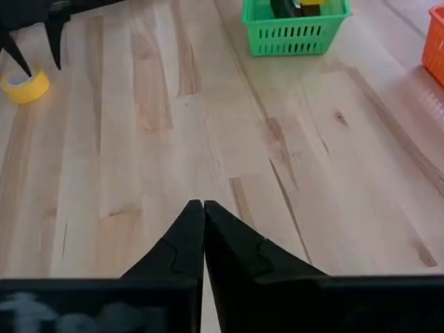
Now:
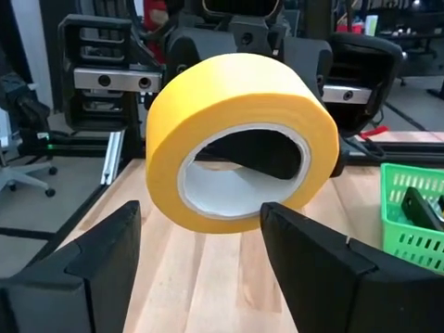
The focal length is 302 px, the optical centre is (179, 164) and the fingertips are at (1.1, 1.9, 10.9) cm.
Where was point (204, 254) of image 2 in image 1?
[103, 104]
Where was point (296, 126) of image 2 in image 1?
out of view
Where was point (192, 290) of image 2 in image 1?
[99, 136]
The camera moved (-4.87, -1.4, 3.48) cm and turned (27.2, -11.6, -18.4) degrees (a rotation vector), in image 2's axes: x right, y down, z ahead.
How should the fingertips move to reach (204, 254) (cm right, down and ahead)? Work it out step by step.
Same point in image 1: (103, 104)
Lens distortion: small
Corrected for the turn = (103, 104) rotated by (-27.2, 11.6, 18.4) degrees = (165, 237)
Disparity in x = 165 − 204 = -39 px
Pixels from centre = 165 − 179 = -14 px
Depth = (focal length × move right − pixels from centre × move ahead) ÷ disparity = (302 × (-4.87) − (-14) × 3.48) ÷ (-39) = (-1470.74 − (-48.72)) ÷ (-39) = -1422.02 ÷ (-39) = 36.5 cm
Right of the camera ≈ 3.0 cm
Down from the camera ≈ 11.0 cm
From the fingertips = (right, down, depth) − fingertips = (3.0, 11.0, 36.5) − (1.1, 1.9, 10.9) = (1.9, 9.1, 25.6) cm
Would closing now pinch that exact spot? no
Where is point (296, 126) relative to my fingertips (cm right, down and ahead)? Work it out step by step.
Same point in image 1: out of view, so can't triangulate
Depth by eye ≈ 9.2 cm
Right of the camera = (x − centre x) × depth ÷ focal length = (296 − 179) × 9.2 ÷ 302 = 3.6 cm
Down from the camera = (y − centre y) × depth ÷ focal length = (126 − 164) × 9.2 ÷ 302 = -1.2 cm
From the fingertips = (right, down, depth) − fingertips = (3.6, -1.2, 9.2) − (1.1, 1.9, 10.9) = (2.5, -3.1, -1.7) cm
Would closing now pinch that exact spot? no
